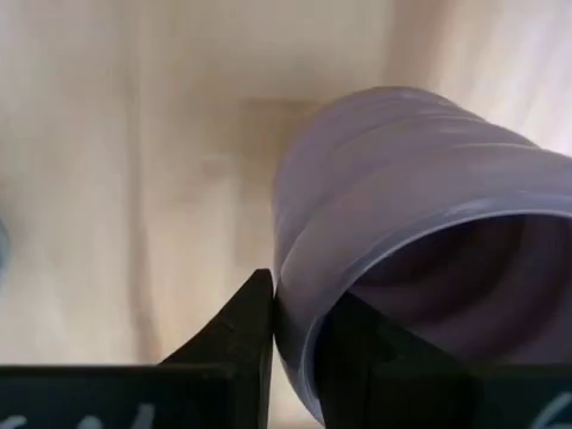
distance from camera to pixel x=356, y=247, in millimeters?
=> approximately 77 mm
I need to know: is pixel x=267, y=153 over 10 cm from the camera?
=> yes
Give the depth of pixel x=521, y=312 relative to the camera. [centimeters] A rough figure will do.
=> approximately 13 cm
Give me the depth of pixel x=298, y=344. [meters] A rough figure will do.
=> approximately 0.08 m
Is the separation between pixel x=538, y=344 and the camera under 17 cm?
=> yes
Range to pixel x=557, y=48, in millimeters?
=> approximately 210 mm
